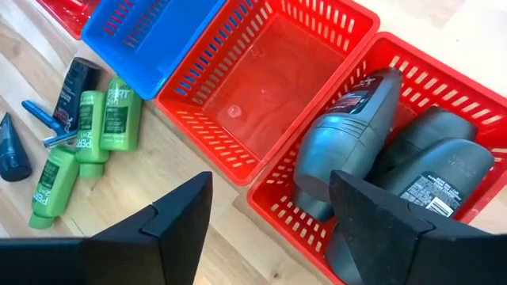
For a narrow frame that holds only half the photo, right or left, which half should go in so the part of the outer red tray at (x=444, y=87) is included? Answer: right
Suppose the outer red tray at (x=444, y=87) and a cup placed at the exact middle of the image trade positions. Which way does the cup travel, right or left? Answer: right
